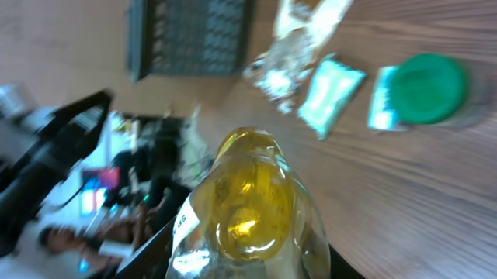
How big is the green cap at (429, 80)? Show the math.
True span ≈ 6.4 cm
Opposite edges: (429, 53), (429, 123)
Apparent span = 123 − 53 = 70 px
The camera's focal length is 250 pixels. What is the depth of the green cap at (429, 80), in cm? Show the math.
Distance from the camera = focal length × true span / apparent span = 250 × 6.4 / 70 = 22.9 cm
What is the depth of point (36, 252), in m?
0.386
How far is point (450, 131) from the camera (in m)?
0.280
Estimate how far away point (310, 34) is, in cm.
44.2
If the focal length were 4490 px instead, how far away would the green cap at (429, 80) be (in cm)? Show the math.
Distance from the camera = focal length × true span / apparent span = 4490 × 6.4 / 70 = 410.5 cm
